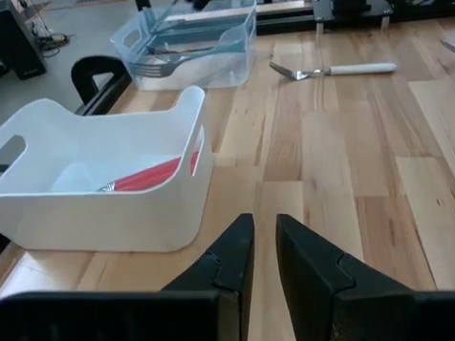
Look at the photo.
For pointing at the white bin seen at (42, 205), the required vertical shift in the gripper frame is down.
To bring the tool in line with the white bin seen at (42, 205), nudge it left.
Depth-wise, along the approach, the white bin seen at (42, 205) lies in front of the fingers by 10.4 cm.
